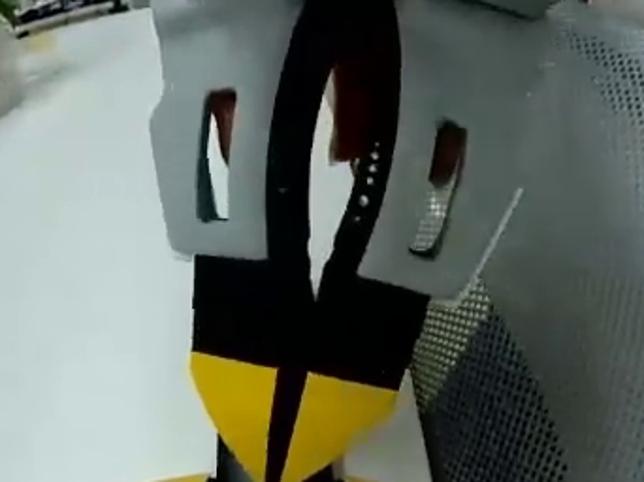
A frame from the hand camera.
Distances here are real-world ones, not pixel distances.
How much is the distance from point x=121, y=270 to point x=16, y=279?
6.9cm

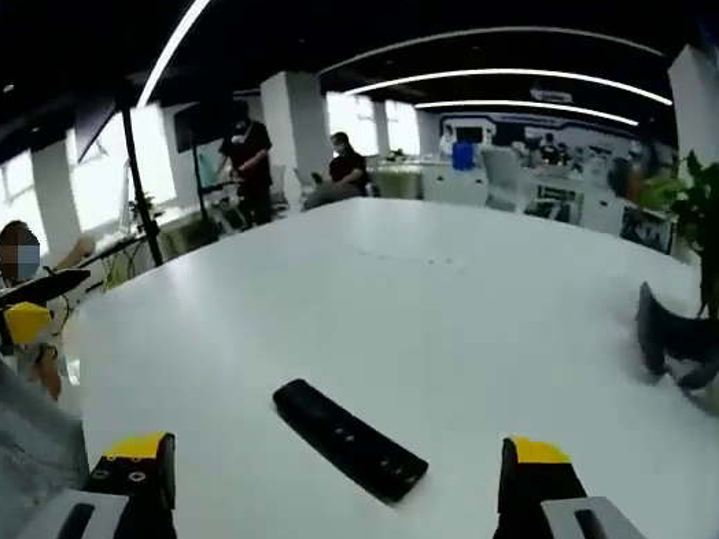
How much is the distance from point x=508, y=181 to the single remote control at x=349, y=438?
200.8cm

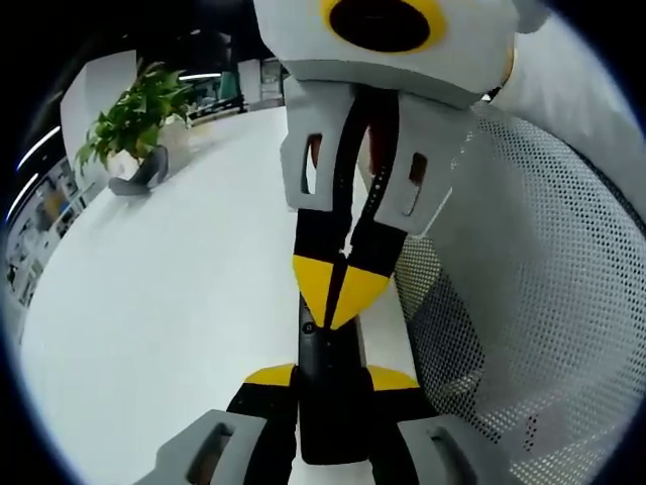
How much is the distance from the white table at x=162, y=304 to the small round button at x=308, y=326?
15.1cm

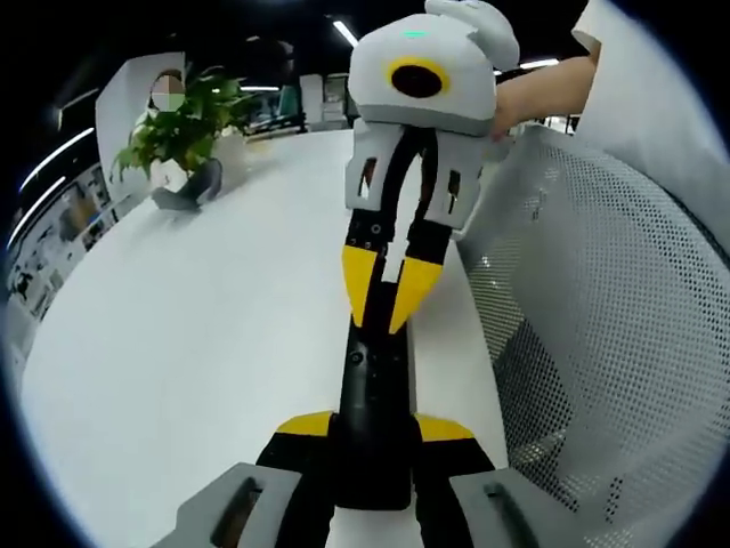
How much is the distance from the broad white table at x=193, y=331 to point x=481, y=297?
26.9cm

